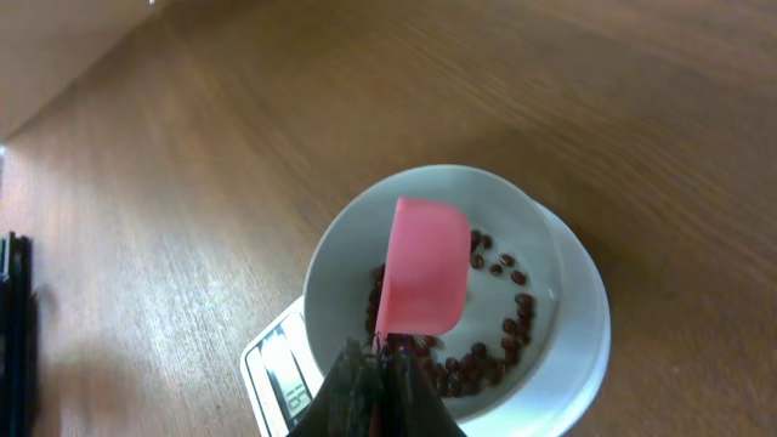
How far is the scale at x=549, y=404 in front of your fingers, counting only the gripper's forward direction in centimetres? 5.4 centimetres.
With 3 centimetres more along my pointing direction, would I still be short of the pink scoop at x=427, y=259? Write 1 for yes and 0 for no. 0
Must the jaws be moved left so they line up with the scale at x=549, y=404? Write 1 for yes and 0 for no. 0
Would the gripper have to move left or right to meet the bowl at x=503, y=213? Right.
how far ahead along the gripper direction is the bowl at x=503, y=213
(in centimetres) 10.8 centimetres.
What translation, sideways and vertical only, points the jaws at the pink scoop at x=427, y=259 in centimetres? Right 1.1 centimetres / up 1.7 centimetres.
In camera terms, does the TCP go up or down to point at the scale at x=549, y=404? Down.
